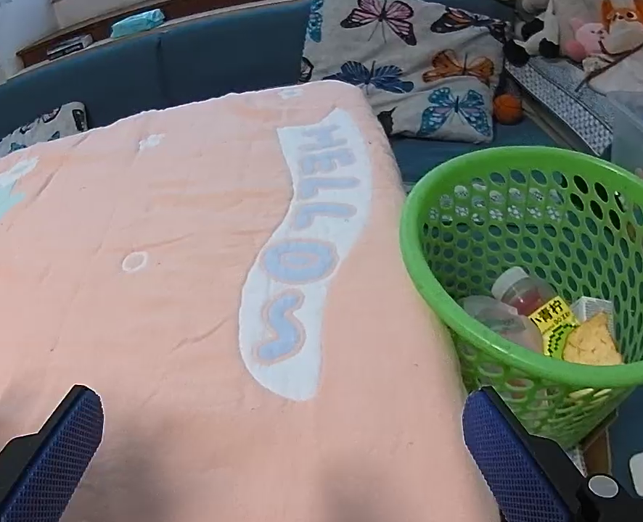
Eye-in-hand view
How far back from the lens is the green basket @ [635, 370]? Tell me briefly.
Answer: The green basket @ [635, 370] sits about 20.8 centimeters away.
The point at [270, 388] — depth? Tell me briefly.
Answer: Roughly 25.0 centimeters.
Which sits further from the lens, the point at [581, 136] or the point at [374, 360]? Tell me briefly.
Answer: The point at [581, 136] is the farther one.
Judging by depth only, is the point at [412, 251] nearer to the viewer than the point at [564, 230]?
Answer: Yes
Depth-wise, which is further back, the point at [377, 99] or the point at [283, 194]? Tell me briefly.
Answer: I think the point at [377, 99].
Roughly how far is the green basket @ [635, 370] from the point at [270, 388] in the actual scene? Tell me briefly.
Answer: Approximately 21.8 centimeters.
